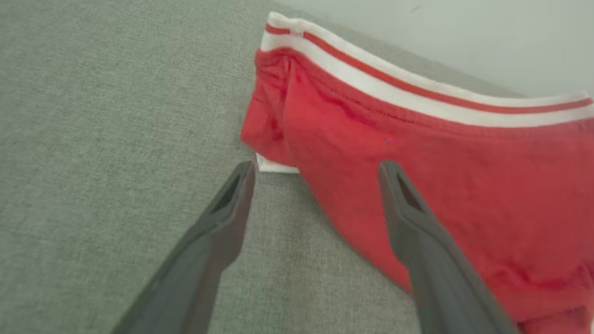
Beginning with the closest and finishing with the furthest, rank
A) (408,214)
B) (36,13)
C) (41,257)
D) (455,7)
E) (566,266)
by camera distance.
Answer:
(408,214), (41,257), (566,266), (36,13), (455,7)

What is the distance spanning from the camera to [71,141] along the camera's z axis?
149mm

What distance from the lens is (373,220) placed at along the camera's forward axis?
0.155 m

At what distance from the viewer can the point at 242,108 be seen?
0.633 ft

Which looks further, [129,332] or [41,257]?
[41,257]

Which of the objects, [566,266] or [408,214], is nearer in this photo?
[408,214]

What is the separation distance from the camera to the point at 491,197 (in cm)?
15.8

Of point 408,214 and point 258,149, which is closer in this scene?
point 408,214

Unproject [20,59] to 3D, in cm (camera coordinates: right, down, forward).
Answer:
(-14.9, -5.8, 16.5)

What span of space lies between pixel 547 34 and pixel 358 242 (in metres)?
0.557

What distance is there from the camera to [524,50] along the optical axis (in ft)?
1.616

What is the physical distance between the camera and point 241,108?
19.3cm

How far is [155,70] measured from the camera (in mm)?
189

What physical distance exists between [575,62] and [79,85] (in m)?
0.713

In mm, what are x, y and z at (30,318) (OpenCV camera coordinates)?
(-96, 55, 111)

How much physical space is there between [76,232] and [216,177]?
0.063 m

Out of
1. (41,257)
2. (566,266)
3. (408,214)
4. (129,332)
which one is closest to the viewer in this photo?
(129,332)

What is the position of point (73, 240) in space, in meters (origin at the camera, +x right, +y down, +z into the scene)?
(-0.091, 0.030, 0.127)

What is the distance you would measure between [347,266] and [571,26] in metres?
0.585

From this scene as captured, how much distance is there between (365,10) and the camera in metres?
0.463

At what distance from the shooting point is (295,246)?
0.155 m

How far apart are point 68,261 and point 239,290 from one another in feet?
0.225
